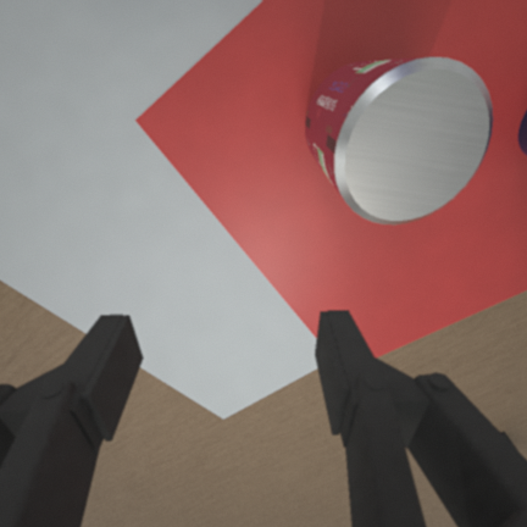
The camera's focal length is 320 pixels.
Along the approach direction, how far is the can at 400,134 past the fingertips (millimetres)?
80 mm
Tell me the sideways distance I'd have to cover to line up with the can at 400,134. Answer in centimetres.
right by 7.6 cm
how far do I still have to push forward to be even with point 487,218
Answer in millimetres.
192 mm
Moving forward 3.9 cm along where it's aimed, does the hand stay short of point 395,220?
yes
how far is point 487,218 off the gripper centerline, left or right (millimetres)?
right by 221 mm
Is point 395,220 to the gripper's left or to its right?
right
